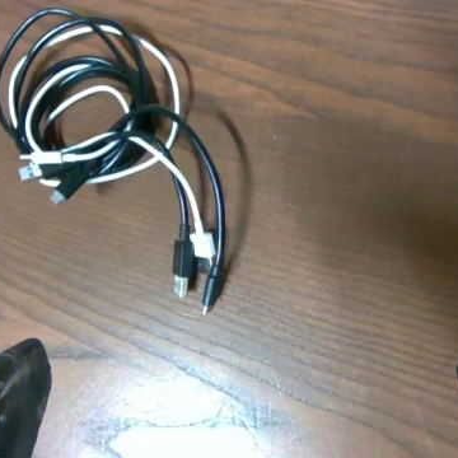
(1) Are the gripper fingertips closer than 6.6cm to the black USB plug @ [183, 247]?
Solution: No.
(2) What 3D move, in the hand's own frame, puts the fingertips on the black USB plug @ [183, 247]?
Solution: Left by 3.8cm, down by 4.1cm, forward by 14.4cm.
